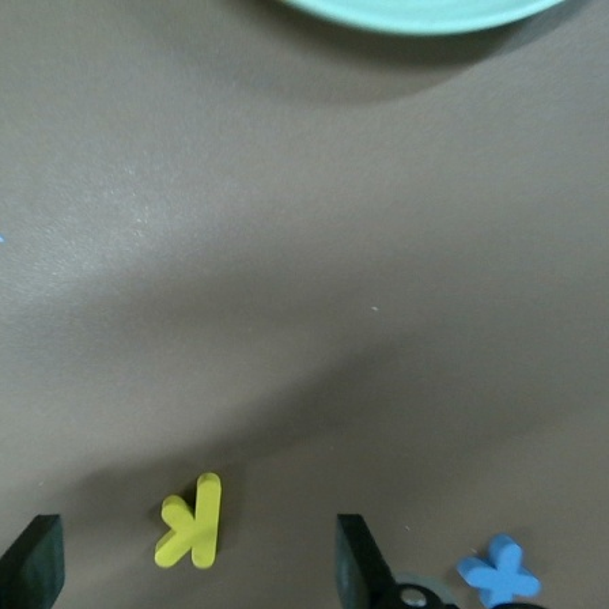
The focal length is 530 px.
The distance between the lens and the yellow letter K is 19.2 cm.
